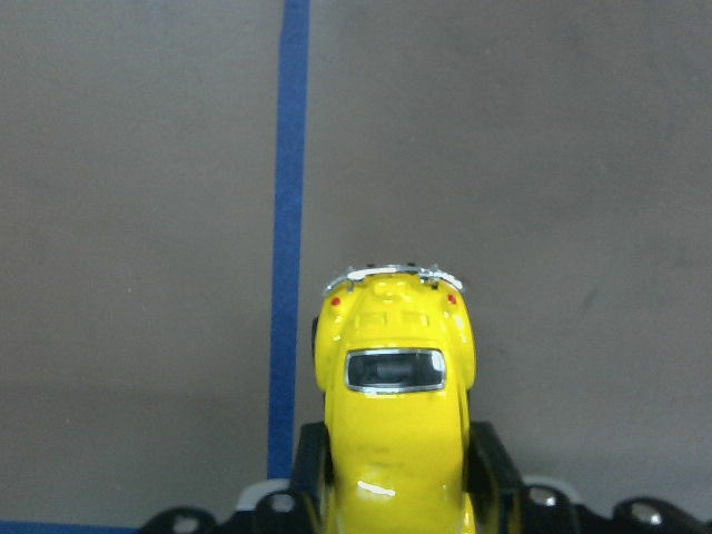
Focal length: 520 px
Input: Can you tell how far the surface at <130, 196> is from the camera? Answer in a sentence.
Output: The surface at <130, 196> sits about 7.5 inches away.
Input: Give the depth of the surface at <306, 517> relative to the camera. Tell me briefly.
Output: Roughly 4.3 inches from the viewpoint.
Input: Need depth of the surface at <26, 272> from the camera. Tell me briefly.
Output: About 7.6 inches.
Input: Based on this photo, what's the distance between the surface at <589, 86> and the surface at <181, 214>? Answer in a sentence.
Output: They're about 6.0 inches apart.
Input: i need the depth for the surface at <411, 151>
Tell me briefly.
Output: Depth: 7.3 inches.
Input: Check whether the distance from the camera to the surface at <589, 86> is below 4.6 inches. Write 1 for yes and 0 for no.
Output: 0
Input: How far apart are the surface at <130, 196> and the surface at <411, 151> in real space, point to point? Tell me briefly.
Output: Estimated: 4.1 inches.
